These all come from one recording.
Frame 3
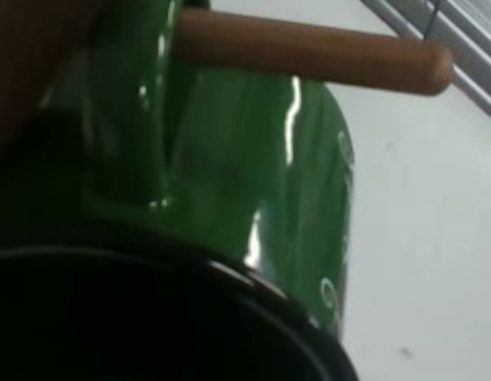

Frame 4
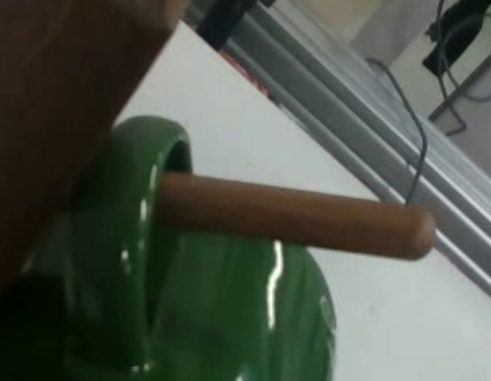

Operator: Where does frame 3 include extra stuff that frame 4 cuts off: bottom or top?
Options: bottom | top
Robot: bottom
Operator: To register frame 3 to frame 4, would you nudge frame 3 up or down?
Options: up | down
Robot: down
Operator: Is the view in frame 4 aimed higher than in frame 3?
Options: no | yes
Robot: yes
